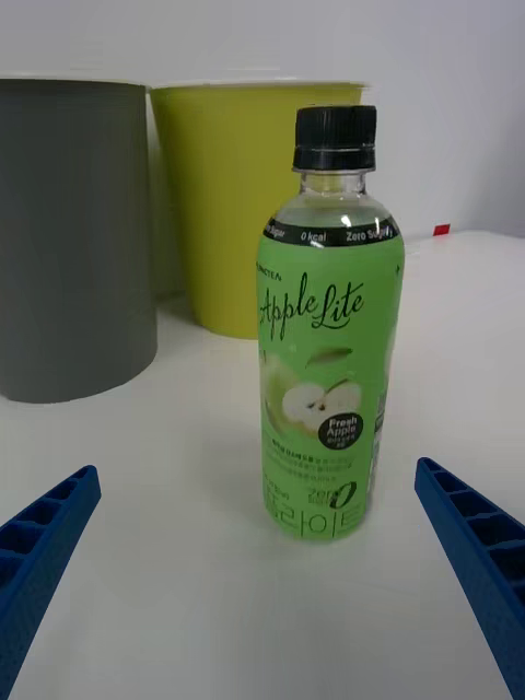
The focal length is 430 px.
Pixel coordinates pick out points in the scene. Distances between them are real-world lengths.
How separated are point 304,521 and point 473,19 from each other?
761 millimetres

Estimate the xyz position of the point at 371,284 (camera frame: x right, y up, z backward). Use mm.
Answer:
(41, 25, -161)

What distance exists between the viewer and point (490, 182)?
0.788 metres

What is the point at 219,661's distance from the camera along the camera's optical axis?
0.179 meters

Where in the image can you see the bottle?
(328, 328)

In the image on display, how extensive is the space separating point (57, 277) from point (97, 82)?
12.8 centimetres

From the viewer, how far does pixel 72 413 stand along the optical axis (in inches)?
13.36

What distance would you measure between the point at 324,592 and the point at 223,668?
56 millimetres

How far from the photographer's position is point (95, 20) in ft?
1.377

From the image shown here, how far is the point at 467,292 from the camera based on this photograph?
54.1cm

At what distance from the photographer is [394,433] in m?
0.304

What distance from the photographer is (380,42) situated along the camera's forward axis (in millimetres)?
574

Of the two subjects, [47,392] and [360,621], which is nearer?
[360,621]

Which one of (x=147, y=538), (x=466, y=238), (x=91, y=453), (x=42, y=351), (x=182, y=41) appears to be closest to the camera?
(x=147, y=538)

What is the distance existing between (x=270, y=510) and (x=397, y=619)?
0.264 feet

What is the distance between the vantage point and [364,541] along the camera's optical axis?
0.227 m

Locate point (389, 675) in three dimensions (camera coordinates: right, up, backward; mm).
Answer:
(52, -131, -172)

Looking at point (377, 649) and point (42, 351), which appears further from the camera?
point (42, 351)
